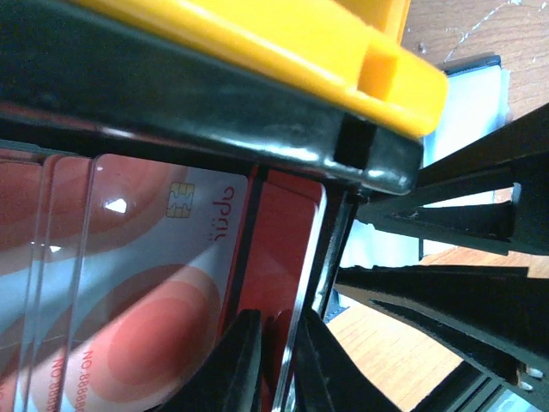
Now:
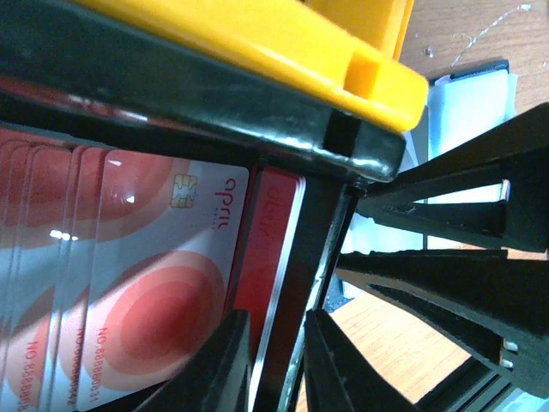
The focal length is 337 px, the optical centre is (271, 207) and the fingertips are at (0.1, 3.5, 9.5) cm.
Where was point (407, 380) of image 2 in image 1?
[404, 386]
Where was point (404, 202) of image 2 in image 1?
[407, 207]
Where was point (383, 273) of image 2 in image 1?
[388, 290]
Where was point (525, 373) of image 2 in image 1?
[543, 395]
